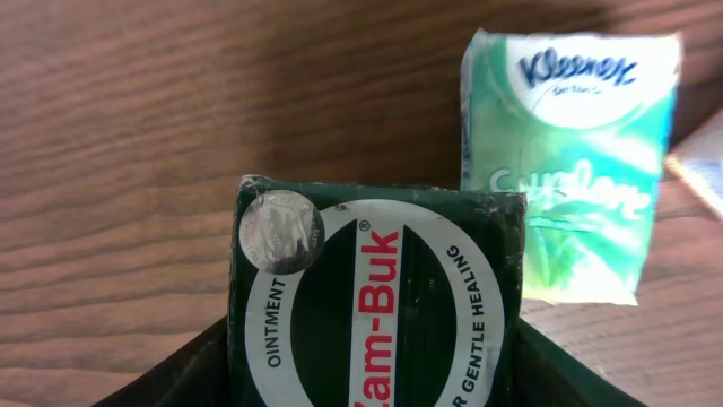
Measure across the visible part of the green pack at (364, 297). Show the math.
Actual size ≈ 6.1 cm
Edges: (230, 290), (518, 305)
Size in pixels = √((518 − 230)² + (305 − 290)²) = 288 px
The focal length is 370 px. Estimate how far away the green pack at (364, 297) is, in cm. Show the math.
Distance from the camera = focal length × actual size / size in pixels = 370 × 6.1 / 288 = 7.8 cm
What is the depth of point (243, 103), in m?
0.135
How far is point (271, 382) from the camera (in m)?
0.076
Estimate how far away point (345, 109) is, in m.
0.131
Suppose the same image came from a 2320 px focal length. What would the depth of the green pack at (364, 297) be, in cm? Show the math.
Distance from the camera = focal length × actual size / size in pixels = 2320 × 6.1 / 288 = 49.1 cm
